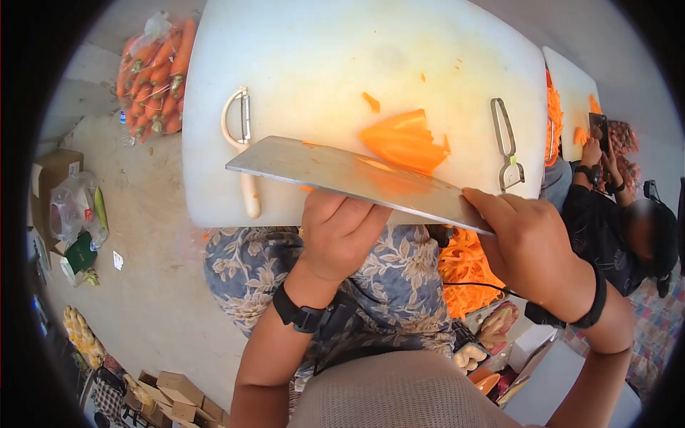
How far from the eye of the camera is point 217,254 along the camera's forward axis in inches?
8.57

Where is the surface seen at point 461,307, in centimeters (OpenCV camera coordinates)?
(30.1, 24.7, 58.4)

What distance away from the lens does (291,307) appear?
225 mm

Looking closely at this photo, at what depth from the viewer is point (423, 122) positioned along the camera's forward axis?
8.26 inches

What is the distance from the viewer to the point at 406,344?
1.158ft

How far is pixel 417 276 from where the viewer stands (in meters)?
0.299

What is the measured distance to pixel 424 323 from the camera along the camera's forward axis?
0.354m

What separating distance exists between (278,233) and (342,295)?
0.448 feet

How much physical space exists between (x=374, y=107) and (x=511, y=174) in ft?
0.784

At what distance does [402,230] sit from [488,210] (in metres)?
0.144

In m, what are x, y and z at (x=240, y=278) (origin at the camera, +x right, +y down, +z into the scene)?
(-0.140, 0.060, 0.221)

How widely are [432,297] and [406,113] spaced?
287mm

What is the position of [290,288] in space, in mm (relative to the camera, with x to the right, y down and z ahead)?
(-82, 71, 235)

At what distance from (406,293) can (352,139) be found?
0.707ft

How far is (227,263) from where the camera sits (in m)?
0.216

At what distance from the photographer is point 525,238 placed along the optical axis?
117 millimetres

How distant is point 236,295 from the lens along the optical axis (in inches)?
8.70
